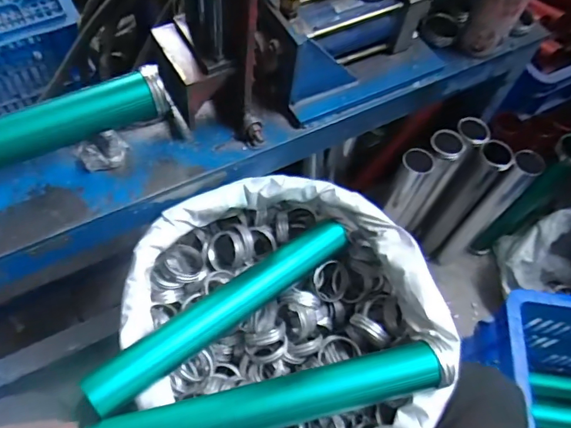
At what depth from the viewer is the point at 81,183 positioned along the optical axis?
54.3 cm

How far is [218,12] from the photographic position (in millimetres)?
484

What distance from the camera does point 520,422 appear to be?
51.8 centimetres

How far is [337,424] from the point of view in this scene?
518 mm

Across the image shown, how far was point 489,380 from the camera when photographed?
0.517 metres

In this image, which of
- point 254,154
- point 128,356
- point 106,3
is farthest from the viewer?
point 106,3

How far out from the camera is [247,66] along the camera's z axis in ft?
1.764

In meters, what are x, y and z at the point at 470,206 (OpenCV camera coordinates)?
(0.356, -0.008, 0.922)

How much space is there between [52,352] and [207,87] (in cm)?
53.9

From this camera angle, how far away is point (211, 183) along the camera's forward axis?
0.591 m

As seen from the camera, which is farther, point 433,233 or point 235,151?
point 433,233

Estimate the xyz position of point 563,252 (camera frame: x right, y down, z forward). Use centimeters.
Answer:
(60.7, 9.0, 104.3)

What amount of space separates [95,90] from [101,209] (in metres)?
0.136

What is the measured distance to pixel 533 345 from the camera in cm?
80.9

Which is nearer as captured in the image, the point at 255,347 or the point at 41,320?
the point at 255,347

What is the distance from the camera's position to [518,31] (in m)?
0.772

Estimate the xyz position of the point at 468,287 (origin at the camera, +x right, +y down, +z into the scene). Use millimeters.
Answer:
(404, 169, 1034)

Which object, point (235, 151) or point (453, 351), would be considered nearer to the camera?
point (453, 351)

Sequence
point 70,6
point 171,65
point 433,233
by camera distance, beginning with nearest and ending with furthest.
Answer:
point 171,65 → point 70,6 → point 433,233

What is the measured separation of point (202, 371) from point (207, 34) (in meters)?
0.400

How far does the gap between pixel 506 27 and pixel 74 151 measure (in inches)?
23.90

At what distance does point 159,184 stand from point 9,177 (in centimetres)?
17.6

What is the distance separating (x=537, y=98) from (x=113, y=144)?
74.7 cm
